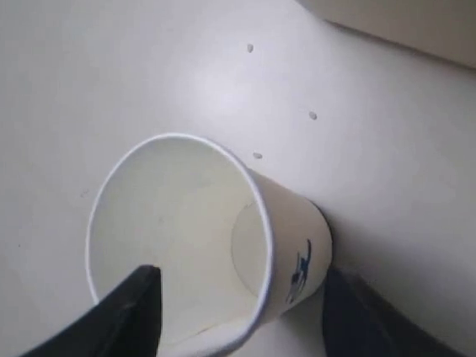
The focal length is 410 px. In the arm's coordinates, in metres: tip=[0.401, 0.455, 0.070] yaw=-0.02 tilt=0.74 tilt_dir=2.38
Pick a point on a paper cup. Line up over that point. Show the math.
Paper cup: at (241, 246)
Spot straight below the gripper: (281, 286)
Error right in the image ≈ -0.053 m
Error up in the image ≈ 0.010 m
Image right, in the arm's axes = (cos(yaw), sin(yaw)) = (cos(-0.02), sin(-0.02)) = (1.000, -0.020)
Image up, in the arm's axes = (-sin(yaw), cos(yaw)) = (0.020, 1.000)
Move = error right × image right + error up × image up = -0.053 × (1.000, -0.020) + 0.010 × (0.020, 1.000) = (-0.053, 0.011) m
New position = tip + move = (0.401, 0.455) + (-0.053, 0.011) = (0.348, 0.466) m
Length of the move = √((-0.053)² + 0.011²) = 0.054 m
Lined up before moving (within 0.02 m)? 0.054 ≥ 0.02, so no
